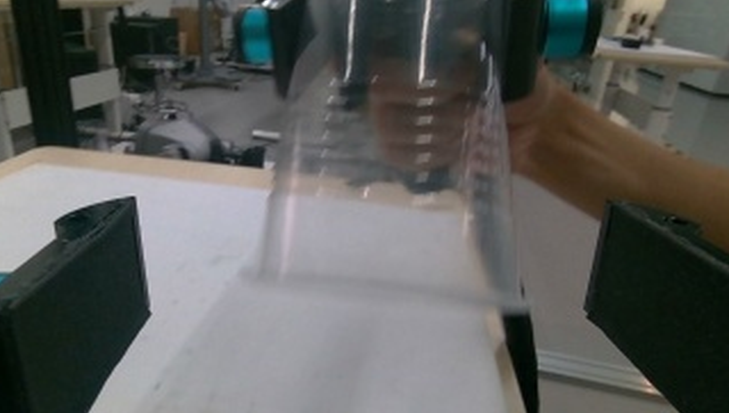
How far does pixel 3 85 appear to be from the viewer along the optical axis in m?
1.90

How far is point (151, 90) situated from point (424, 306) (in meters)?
3.13

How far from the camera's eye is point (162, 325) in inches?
12.79

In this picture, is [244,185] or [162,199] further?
[244,185]

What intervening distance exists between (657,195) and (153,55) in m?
2.91

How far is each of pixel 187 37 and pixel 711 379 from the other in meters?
4.73

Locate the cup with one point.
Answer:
(386, 122)

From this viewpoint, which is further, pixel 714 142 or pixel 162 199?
pixel 714 142

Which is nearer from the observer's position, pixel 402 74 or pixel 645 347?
pixel 645 347

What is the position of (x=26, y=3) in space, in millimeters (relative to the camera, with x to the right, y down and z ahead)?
(-799, -480, 1101)

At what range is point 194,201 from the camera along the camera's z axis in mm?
504

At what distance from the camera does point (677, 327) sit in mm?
82

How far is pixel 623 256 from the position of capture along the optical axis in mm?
95

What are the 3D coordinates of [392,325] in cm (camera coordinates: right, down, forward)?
(1.9, 8.5, 35.5)

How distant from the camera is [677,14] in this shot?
4872 millimetres

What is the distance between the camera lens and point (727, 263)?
2.95 inches

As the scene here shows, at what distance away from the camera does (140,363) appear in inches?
11.32

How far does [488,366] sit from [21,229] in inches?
16.14
